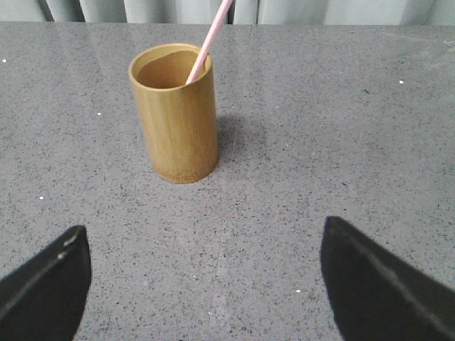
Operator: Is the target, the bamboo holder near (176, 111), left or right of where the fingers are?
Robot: Left, judging by the image.
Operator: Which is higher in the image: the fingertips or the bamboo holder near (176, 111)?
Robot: In the image, the bamboo holder near (176, 111) appears higher than the fingertips.
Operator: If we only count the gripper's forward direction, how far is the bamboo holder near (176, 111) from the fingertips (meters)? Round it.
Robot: Looks like 0.24 m.
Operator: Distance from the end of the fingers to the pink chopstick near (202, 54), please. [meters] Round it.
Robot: I'd put it at 0.27 m.
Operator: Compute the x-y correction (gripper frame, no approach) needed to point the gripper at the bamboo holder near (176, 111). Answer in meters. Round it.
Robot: Move 0.03 m left and 0.02 m down.
